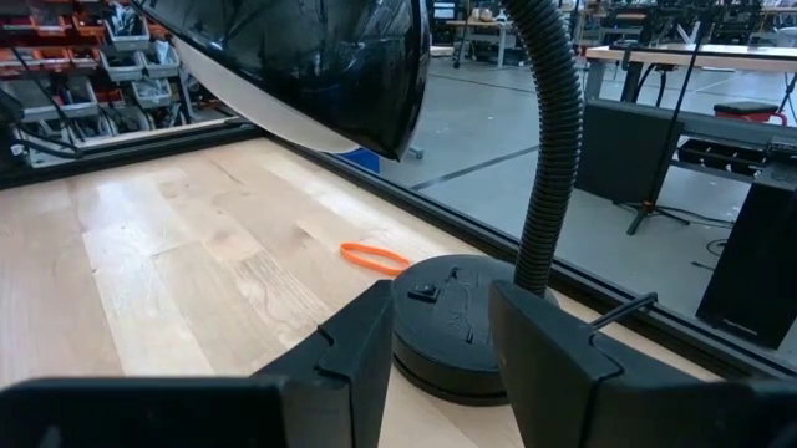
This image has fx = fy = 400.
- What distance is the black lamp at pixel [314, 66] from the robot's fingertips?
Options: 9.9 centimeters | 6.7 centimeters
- 9.9 centimeters
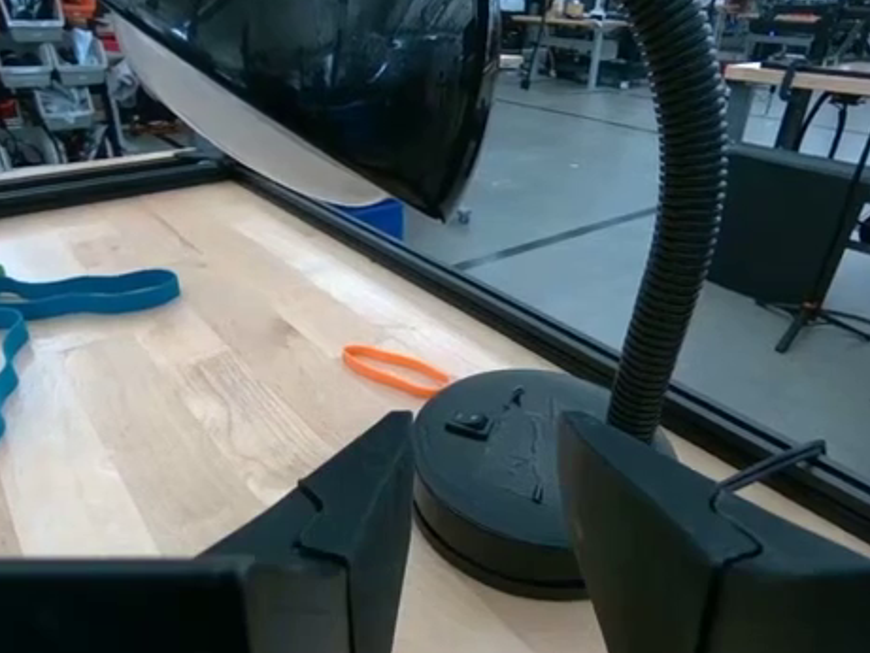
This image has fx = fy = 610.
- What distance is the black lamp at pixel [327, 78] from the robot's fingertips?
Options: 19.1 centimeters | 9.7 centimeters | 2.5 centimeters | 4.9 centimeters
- 9.7 centimeters
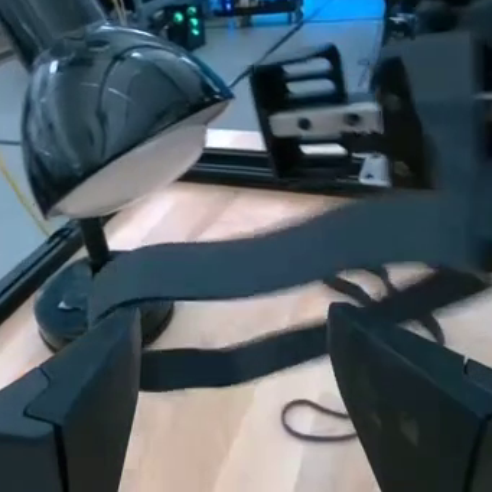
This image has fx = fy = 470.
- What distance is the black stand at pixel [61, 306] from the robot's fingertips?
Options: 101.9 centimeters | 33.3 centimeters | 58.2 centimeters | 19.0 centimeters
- 33.3 centimeters
